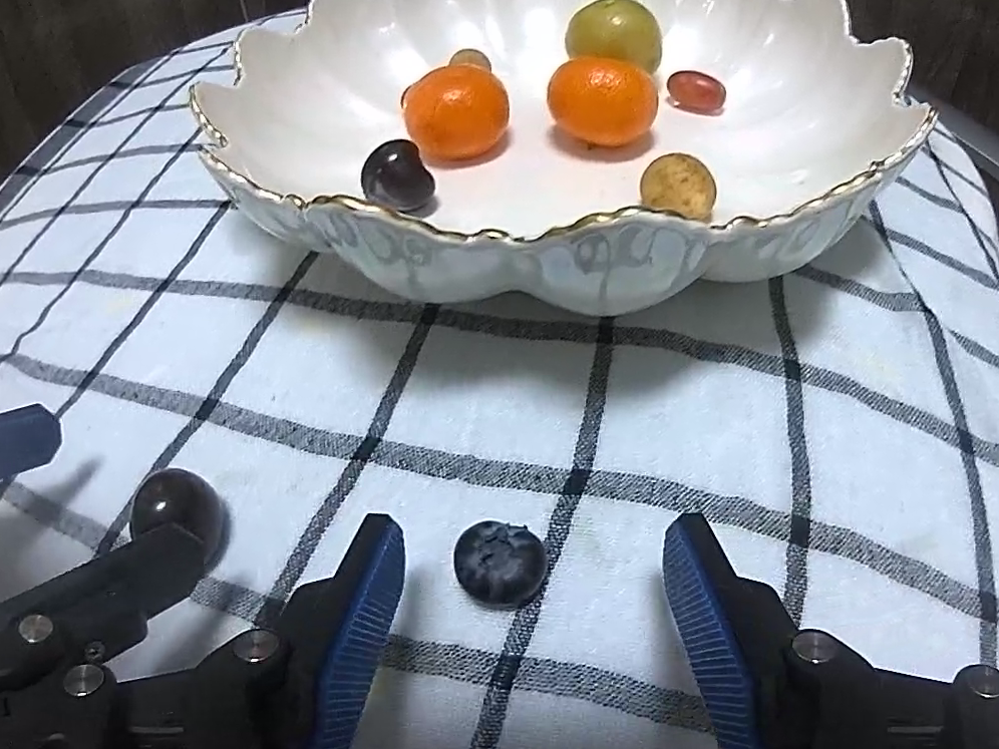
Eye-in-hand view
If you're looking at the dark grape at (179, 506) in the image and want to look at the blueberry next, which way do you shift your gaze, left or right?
Right
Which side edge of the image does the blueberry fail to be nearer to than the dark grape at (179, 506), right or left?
Left
